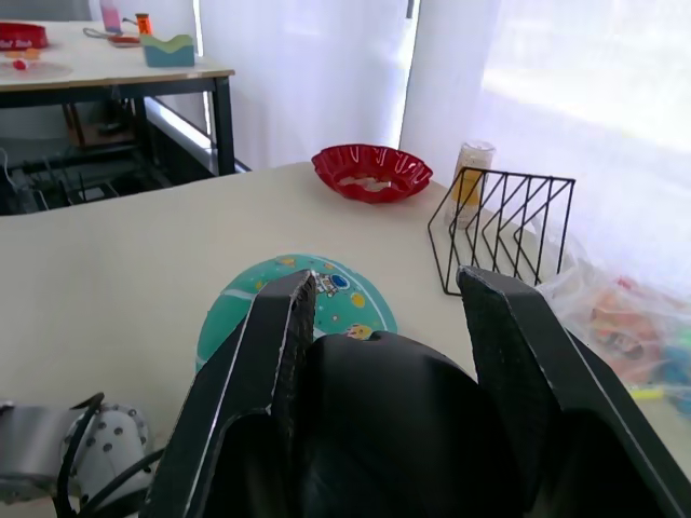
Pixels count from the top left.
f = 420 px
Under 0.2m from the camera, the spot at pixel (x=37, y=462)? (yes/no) no
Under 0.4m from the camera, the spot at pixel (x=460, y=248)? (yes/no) no
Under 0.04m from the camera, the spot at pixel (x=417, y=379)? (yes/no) no
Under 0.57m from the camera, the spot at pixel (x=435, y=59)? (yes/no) no
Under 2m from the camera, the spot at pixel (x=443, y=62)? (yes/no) yes
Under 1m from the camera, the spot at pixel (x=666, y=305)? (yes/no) yes
